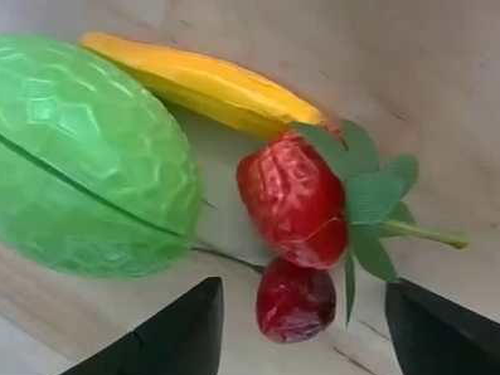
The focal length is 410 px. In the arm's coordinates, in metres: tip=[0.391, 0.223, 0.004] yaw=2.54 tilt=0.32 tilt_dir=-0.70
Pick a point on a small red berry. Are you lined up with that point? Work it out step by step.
Small red berry: pixel (295, 302)
Where the gripper would land: (316, 295)
Gap right in the picture: about -0.002 m
Gap up in the picture: about 0.003 m
Picture right, in the arm's axes = (cos(yaw), sin(yaw)) = (cos(2.54), sin(2.54)) = (-0.824, 0.566)
Picture up, in the arm's axes = (-sin(yaw), cos(yaw)) = (-0.566, -0.824)
Move = gap right * picture right + gap up * picture up = -0.002 * (-0.824, 0.566) + 0.003 * (-0.566, -0.824) = (0.000, -0.004) m
New position = tip + move = (0.391, 0.223) + (0.000, -0.004) = (0.391, 0.219) m
Distance to move = sqrt(0.000^2 + (-0.004)^2) = 0.004 m
Lined up (within 0.02 m)? 0.004 < 0.02, so yes
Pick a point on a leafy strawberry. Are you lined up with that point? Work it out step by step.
Leafy strawberry: pixel (297, 200)
Where the gripper would land: (316, 295)
Gap right in the picture: about 0.000 m
Gap up in the picture: about 0.032 m
Picture right, in the arm's axes = (cos(yaw), sin(yaw)) = (cos(2.54), sin(2.54)) = (-0.824, 0.566)
Picture up, in the arm's axes = (-sin(yaw), cos(yaw)) = (-0.566, -0.824)
Move = gap right * picture right + gap up * picture up = 0.000 * (-0.824, 0.566) + 0.032 * (-0.566, -0.824) = (-0.018, -0.026) m
New position = tip + move = (0.391, 0.223) + (-0.018, -0.026) = (0.373, 0.197) m
Distance to move = sqrt((-0.018)^2 + (-0.026)^2) = 0.032 m
Lined up (within 0.02 m)? 0.032 >= 0.02, so no
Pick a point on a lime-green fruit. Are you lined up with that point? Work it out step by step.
Lime-green fruit: pixel (52, 150)
Where the gripper would land: (316, 295)
Gap right in the picture: about -0.043 m
Gap up in the picture: about 0.042 m
Picture right, in the arm's axes = (cos(yaw), sin(yaw)) = (cos(2.54), sin(2.54)) = (-0.824, 0.566)
Picture up, in the arm's axes = (-sin(yaw), cos(yaw)) = (-0.566, -0.824)
Move = gap right * picture right + gap up * picture up = -0.043 * (-0.824, 0.566) + 0.042 * (-0.566, -0.824) = (0.012, -0.059) m
New position = tip + move = (0.391, 0.223) + (0.012, -0.059) = (0.403, 0.164) m
Distance to move = sqrt(0.012^2 + (-0.059)^2) = 0.060 m
Lined up (within 0.02 m)? 0.060 >= 0.02, so no
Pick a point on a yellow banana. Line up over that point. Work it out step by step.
Yellow banana: pixel (210, 82)
Where the gripper would land: (316, 295)
Gap right in the picture: about -0.027 m
Gap up in the picture: about 0.053 m
Picture right, in the arm's axes = (cos(yaw), sin(yaw)) = (cos(2.54), sin(2.54)) = (-0.824, 0.566)
Picture up, in the arm's axes = (-sin(yaw), cos(yaw)) = (-0.566, -0.824)
Move = gap right * picture right + gap up * picture up = -0.027 * (-0.824, 0.566) + 0.053 * (-0.566, -0.824) = (-0.008, -0.059) m
New position = tip + move = (0.391, 0.223) + (-0.008, -0.059) = (0.383, 0.164) m
Distance to move = sqrt((-0.008)^2 + (-0.059)^2) = 0.060 m
Already lined up (within 0.02 m)? 0.060 >= 0.02, so no
